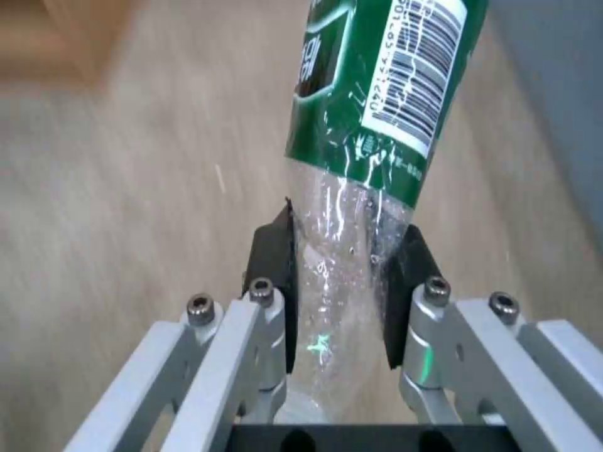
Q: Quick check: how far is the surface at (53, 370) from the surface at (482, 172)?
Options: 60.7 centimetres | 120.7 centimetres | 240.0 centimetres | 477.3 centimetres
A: 60.7 centimetres
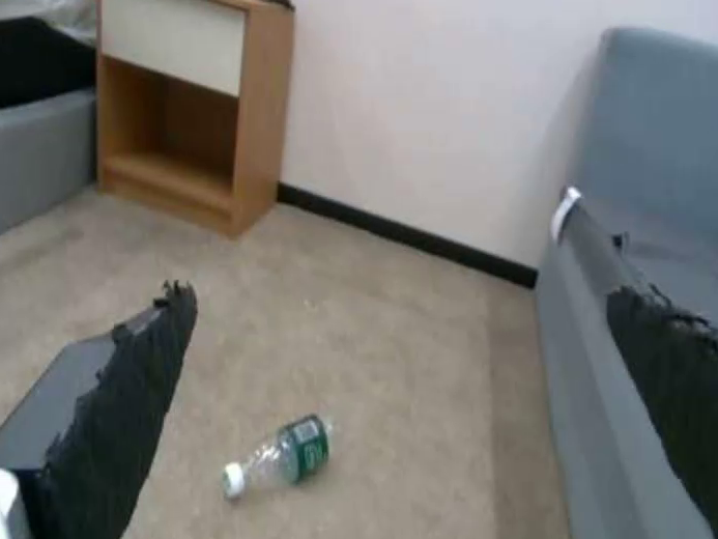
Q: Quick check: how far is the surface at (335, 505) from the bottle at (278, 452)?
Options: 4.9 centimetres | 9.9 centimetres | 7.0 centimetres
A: 9.9 centimetres
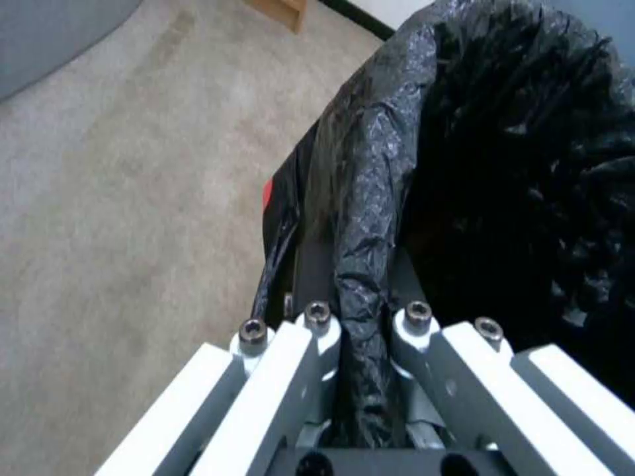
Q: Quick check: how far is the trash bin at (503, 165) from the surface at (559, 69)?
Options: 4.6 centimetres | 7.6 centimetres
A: 4.6 centimetres
